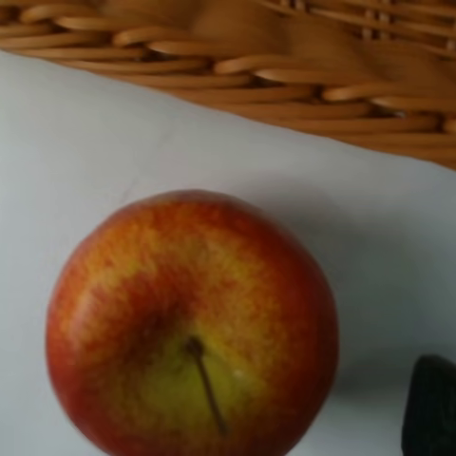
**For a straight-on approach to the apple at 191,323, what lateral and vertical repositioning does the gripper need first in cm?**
Right by 0.4 centimeters, up by 0.2 centimeters.

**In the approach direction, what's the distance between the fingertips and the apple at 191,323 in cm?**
Approx. 1.8 centimeters.

